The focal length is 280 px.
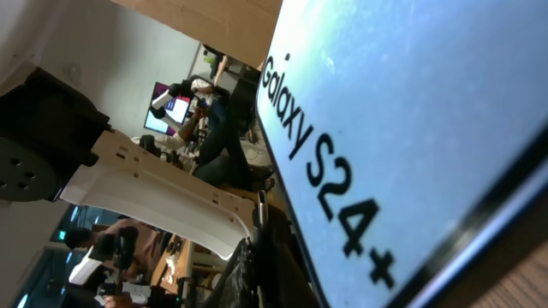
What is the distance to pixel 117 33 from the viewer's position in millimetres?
3362

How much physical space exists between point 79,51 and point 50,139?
404.9 cm

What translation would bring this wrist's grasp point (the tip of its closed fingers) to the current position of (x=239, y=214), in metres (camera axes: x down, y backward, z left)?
(0.036, -0.228, 0.037)

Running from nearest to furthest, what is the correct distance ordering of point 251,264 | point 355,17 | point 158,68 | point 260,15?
1. point 355,17
2. point 251,264
3. point 260,15
4. point 158,68

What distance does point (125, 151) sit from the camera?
269mm

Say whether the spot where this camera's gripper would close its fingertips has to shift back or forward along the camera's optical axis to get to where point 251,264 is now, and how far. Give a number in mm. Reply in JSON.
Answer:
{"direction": "back", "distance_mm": 23}

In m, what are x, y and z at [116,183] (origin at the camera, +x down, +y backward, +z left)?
(0.028, -0.252, 0.141)

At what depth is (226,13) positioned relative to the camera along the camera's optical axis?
72.7 cm

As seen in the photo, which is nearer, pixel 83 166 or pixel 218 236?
pixel 83 166

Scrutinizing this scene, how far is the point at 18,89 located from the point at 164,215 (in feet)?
0.54

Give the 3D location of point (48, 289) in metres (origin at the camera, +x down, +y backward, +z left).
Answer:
(1.819, -3.662, 2.968)

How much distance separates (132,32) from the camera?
338.2 cm

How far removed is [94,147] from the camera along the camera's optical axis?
242mm

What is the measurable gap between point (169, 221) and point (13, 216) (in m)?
4.71

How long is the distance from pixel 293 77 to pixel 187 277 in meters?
1.52

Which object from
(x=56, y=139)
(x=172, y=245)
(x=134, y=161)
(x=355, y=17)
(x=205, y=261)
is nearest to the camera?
(x=355, y=17)

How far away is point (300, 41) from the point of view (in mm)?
62

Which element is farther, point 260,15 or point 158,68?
point 158,68

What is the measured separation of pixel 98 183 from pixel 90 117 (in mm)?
62

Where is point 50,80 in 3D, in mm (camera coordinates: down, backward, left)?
(-63, -241, 194)

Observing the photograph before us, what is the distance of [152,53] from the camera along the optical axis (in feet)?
11.44

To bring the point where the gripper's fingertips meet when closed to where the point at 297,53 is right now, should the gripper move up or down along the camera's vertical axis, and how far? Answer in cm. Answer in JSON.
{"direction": "up", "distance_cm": 5.7}

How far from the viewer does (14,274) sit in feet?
11.58

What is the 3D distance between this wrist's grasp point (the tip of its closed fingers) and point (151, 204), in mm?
219

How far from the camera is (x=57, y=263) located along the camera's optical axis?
12.581ft

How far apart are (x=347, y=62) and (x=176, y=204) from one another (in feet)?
0.90
